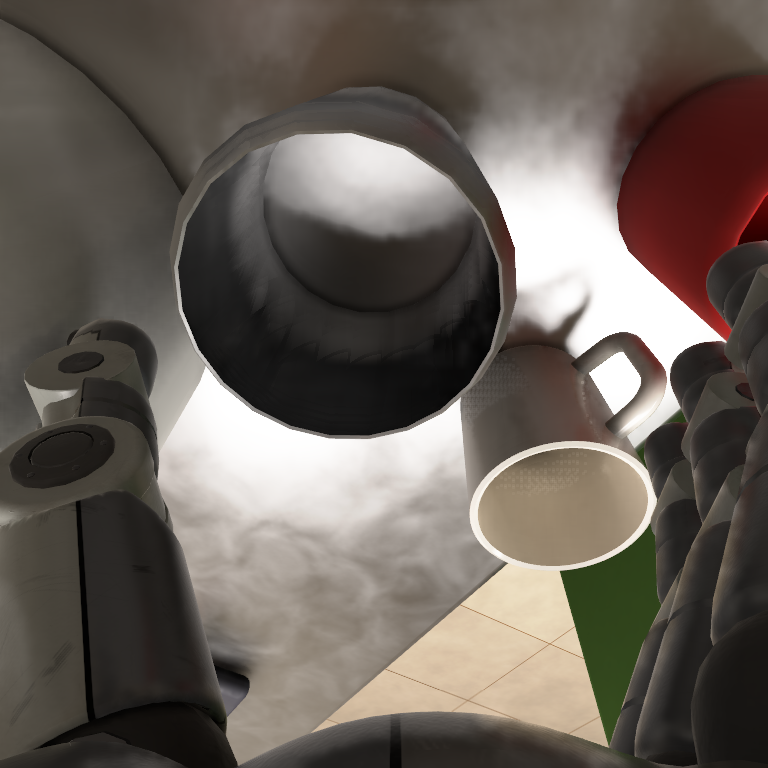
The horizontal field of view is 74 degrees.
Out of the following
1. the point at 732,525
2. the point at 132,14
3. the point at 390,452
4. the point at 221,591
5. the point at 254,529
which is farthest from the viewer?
the point at 221,591

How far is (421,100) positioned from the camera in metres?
0.249

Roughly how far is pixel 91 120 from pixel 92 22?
0.059 meters

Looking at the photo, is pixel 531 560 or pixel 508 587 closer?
pixel 531 560

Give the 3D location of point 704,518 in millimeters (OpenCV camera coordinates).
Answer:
(70, 30, 112)

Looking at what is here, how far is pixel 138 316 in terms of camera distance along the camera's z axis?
0.210 meters

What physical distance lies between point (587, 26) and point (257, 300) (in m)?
0.196

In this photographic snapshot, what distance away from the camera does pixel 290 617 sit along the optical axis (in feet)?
1.584

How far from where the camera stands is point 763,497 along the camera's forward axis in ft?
0.202

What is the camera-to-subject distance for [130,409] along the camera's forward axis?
121 millimetres

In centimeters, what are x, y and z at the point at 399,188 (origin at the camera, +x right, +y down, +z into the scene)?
(0.8, -10.3, 26.7)

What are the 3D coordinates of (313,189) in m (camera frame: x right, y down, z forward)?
(-0.037, -0.103, 0.270)

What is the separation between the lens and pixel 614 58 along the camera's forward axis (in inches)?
9.27

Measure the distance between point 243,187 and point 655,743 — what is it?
0.770 ft

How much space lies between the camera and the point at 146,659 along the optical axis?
0.220ft

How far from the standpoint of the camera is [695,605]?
82 millimetres

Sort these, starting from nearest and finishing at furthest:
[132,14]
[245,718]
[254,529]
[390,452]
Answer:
[132,14] < [390,452] < [254,529] < [245,718]

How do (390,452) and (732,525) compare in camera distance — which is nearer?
(732,525)

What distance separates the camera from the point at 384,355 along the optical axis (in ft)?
0.849

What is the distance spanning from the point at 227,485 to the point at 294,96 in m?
0.275

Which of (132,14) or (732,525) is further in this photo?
(132,14)

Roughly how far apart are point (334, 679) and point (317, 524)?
0.769 ft

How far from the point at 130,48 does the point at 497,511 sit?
12.05 inches
